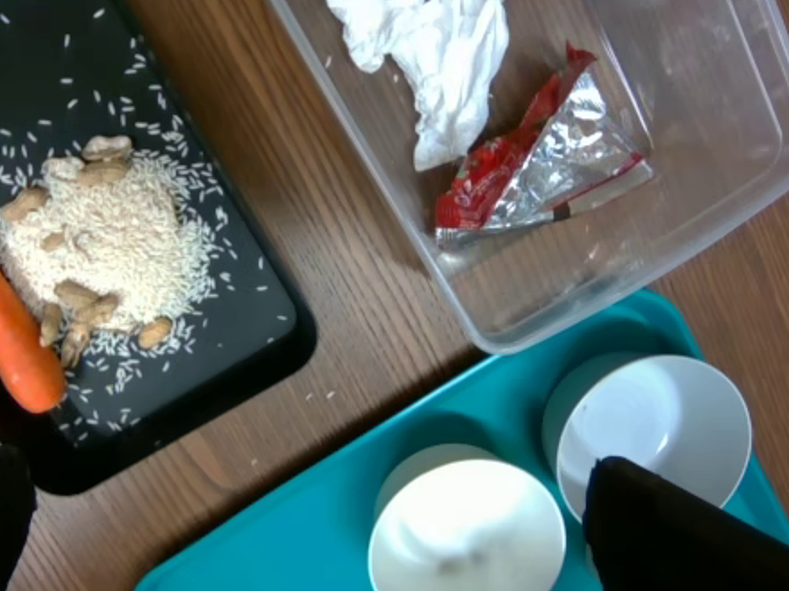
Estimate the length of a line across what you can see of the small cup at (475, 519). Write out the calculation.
Real size ≈ 10.9 cm
Opposite edges: (378, 519), (561, 519)
Size in the image = 561 - 378 = 183 px
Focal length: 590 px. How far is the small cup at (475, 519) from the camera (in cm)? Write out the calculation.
Depth = focal length × real size / size in the image = 590 × 10.9 / 183 = 35.1 cm
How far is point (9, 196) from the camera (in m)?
0.329
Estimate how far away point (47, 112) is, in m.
0.323
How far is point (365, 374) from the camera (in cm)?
37.1
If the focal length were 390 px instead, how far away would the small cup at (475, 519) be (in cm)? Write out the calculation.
Depth = focal length × real size / size in the image = 390 × 10.9 / 183 = 23.2 cm
